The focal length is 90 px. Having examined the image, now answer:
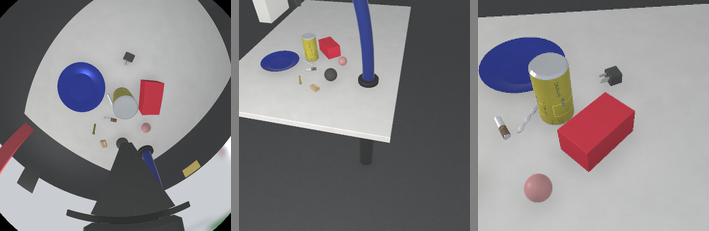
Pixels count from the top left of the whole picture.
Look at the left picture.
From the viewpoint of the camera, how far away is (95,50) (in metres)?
0.262

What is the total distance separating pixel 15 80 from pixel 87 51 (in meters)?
1.553

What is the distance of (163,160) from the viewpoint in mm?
1579

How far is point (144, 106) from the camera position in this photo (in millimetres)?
301

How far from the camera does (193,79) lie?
0.302m

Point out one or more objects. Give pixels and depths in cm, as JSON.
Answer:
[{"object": "can", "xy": [124, 104], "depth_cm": 22.7}, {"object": "plug", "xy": [128, 58], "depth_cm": 25.5}, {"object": "bolt", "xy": [94, 129], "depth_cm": 39.6}, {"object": "ball", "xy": [146, 127], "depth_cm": 36.3}, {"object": "battery", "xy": [110, 119], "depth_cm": 37.0}, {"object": "box", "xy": [150, 97], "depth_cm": 28.6}]

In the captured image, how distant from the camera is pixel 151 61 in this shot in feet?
0.922

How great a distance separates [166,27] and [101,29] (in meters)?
0.249

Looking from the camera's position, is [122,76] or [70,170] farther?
[70,170]

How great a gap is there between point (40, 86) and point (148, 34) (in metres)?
0.482

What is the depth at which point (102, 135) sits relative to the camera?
1.386ft

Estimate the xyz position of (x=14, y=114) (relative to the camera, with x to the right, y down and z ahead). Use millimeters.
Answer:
(-1905, -19, 1033)

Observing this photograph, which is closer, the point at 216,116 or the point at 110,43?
the point at 110,43

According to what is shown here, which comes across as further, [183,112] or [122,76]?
[183,112]

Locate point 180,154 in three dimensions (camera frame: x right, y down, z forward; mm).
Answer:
(1383, 830, 1546)

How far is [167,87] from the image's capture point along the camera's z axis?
325mm

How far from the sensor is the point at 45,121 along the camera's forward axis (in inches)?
15.20

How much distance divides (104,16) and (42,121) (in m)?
0.544
